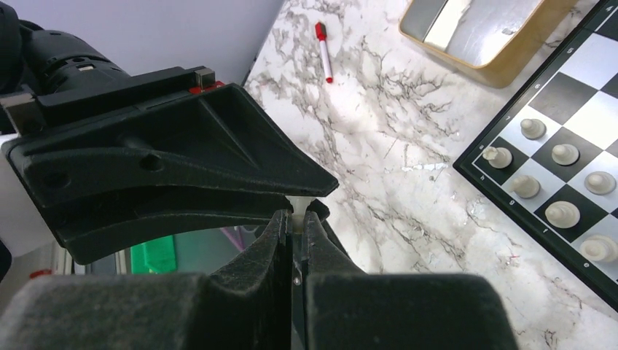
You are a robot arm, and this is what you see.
> Which lies at a shorter distance from the camera: the red marker at <323, 41> or the point at <377, 64>? Answer in JSON.
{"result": "point at <377, 64>"}
> Using depth, how far is the tan-rimmed tray at <481, 30> from the board at <576, 81> in mm? A rough figure will do. Answer in JSON.
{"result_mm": 107}
> Looking at this photo, what's the depth of the board at <576, 81> in mm? A rough figure will do. Answer in JSON.
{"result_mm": 238}
> what is distance of the tan-rimmed tray at <481, 30> to the camera
Report lengths in mm. A rough figure will do. Answer in JSON.
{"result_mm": 310}
> Tell me how far into the scene the point at <550, 150> sits, measured from the camera. Report lengths in mm. A rough figure will do. Answer in JSON.
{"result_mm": 246}
